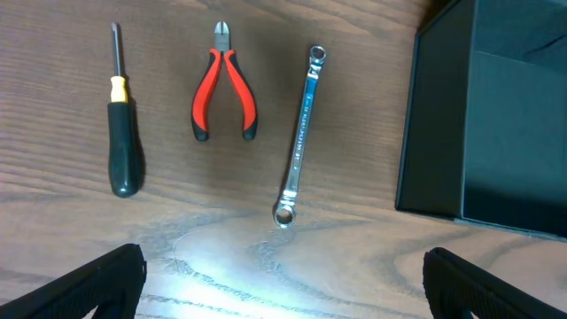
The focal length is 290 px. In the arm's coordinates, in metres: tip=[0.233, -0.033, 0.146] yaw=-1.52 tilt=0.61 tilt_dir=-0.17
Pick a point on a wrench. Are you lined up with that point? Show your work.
Wrench: pixel (284, 209)
Where the gripper would land if lowered straight down: (256, 223)
Offset right in the picture ≈ 0.024 m
Offset up in the picture ≈ 0.012 m
Picture right, in the arm's axes = (cos(yaw), sin(yaw)) = (cos(-1.52), sin(-1.52)) = (0.051, -0.999)
Picture up, in the arm's axes = (-sin(yaw), cos(yaw)) = (0.999, 0.051)
Move = offset right * picture right + offset up * picture up = 0.024 * (0.051, -0.999) + 0.012 * (0.999, 0.051) = (0.013, -0.023) m
Goal = tip + move = (0.233, -0.033) + (0.013, -0.023) = (0.246, -0.056) m
Length of the move = sqrt(0.013^2 + (-0.023)^2) = 0.026 m
Lined up (within 0.02 m)? 0.026 >= 0.02, so no
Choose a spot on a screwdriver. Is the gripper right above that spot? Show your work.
Screwdriver: pixel (125, 156)
Where the gripper would land if lowered straight down: (256, 223)
Offset right in the picture ≈ -0.103 m
Offset up in the picture ≈ 0.052 m
Picture right, in the arm's axes = (cos(yaw), sin(yaw)) = (cos(-1.52), sin(-1.52)) = (0.051, -0.999)
Picture up, in the arm's axes = (-sin(yaw), cos(yaw)) = (0.999, 0.051)
Move = offset right * picture right + offset up * picture up = -0.103 * (0.051, -0.999) + 0.052 * (0.999, 0.051) = (0.047, 0.106) m
Goal = tip + move = (0.233, -0.033) + (0.047, 0.106) = (0.280, 0.073) m
Length of the move = sqrt(0.047^2 + 0.106^2) = 0.116 m
Lined up (within 0.02 m)? 0.116 >= 0.02, so no
